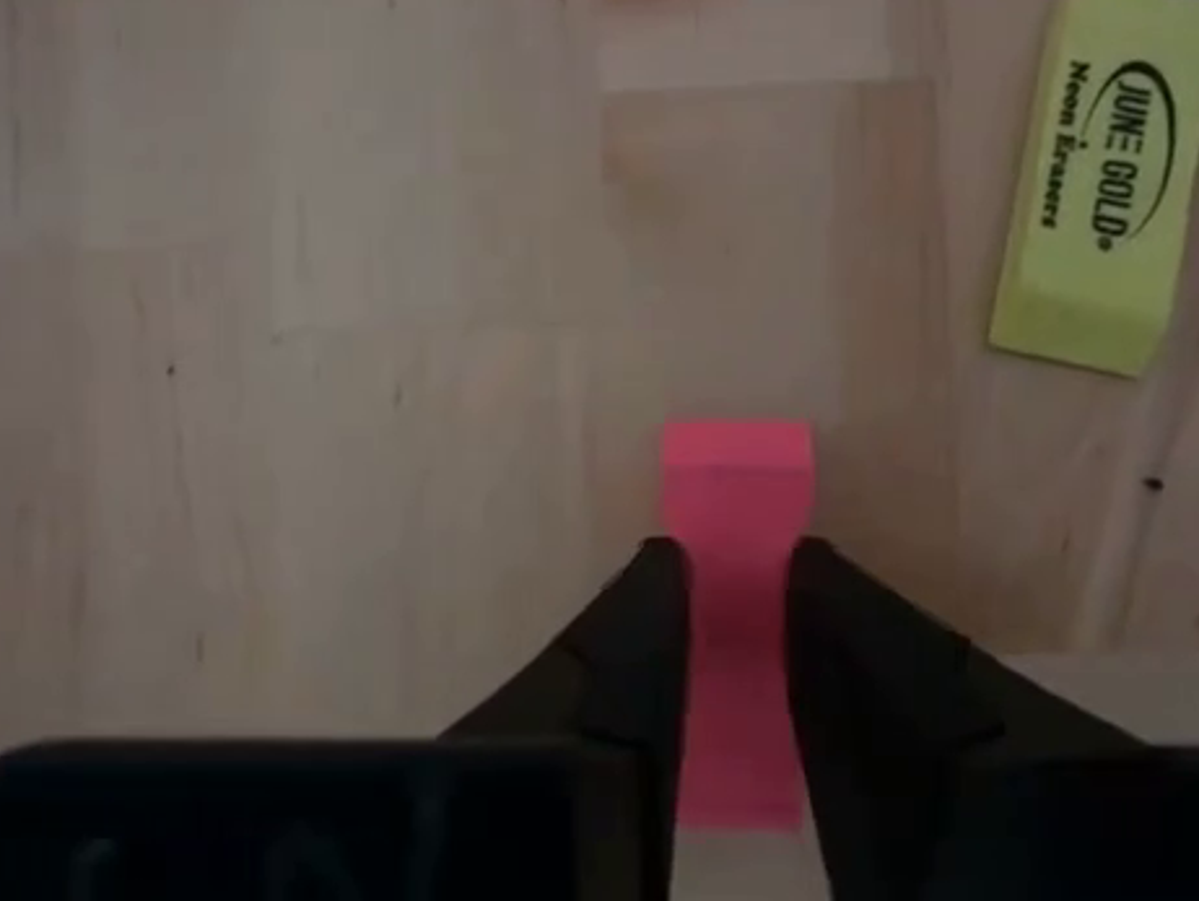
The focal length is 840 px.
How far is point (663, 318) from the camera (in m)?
0.11
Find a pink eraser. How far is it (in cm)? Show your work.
Pixel: (735, 463)
Edges: (738, 424), (738, 826)
Apparent size = 826 - 424 = 402 px
True size: about 4.8 cm
Depth = focal length * true size / apparent size = 840 * 4.8 / 402 = 10.0 cm
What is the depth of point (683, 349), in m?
0.11
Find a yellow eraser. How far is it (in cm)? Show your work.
Pixel: (1093, 250)
Edges: (1023, 159), (1191, 191)
Apparent size = sqrt((1191 - 1023)^2 + (191 - 159)^2) = 171 px
True size: about 2.1 cm
Depth = focal length * true size / apparent size = 840 * 2.1 / 171 = 10.3 cm
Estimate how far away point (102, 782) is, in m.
0.03
